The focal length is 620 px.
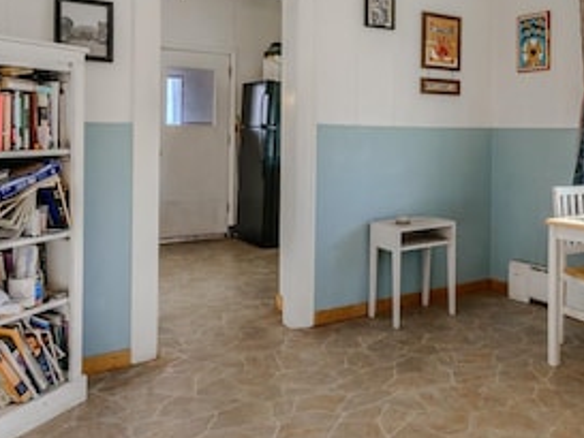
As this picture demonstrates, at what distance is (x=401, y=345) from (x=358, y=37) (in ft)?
6.41

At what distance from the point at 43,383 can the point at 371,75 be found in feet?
8.04

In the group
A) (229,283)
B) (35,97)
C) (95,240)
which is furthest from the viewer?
(229,283)

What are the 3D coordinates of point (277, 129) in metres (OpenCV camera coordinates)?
(-0.11, -0.88, 6.11)

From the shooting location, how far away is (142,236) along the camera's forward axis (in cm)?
357

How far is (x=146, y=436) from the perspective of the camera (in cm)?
284

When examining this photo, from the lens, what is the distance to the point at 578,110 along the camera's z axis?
12.6 ft

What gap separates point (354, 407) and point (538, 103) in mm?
2525

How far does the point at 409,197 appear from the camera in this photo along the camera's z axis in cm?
433

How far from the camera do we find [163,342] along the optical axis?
155 inches

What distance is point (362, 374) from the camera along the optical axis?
3.29 meters

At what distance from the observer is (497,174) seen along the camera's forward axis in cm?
457

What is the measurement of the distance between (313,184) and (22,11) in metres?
1.78

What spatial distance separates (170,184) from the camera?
22.7 ft

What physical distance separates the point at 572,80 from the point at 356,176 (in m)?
1.62

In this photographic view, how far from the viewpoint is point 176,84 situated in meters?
6.80

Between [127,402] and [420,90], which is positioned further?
[420,90]

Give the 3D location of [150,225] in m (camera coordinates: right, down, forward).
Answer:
(-0.71, 0.01, 3.58)

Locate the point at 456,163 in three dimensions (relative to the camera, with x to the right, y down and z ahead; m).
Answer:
(1.22, -0.41, 4.47)

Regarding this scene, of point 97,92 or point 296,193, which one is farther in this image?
point 296,193

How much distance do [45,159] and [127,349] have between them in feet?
3.65

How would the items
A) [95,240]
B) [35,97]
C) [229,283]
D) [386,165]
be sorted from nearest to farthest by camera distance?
[35,97] → [95,240] → [386,165] → [229,283]
